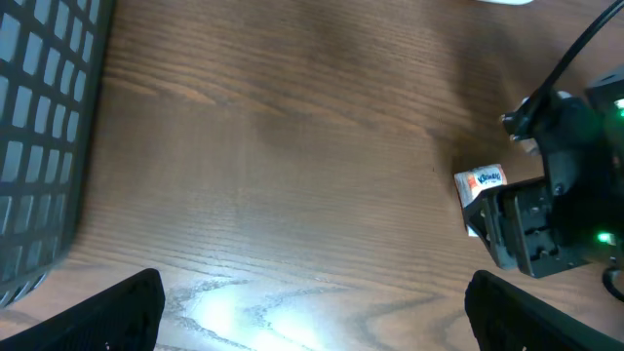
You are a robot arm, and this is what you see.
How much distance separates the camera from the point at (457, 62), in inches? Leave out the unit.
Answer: 15
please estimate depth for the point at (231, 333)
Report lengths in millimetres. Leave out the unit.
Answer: 331
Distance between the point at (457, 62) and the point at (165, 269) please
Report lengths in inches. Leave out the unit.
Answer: 16
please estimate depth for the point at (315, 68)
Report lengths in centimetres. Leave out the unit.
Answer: 36
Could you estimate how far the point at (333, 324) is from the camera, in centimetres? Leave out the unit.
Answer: 35
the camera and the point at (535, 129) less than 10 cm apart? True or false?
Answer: false
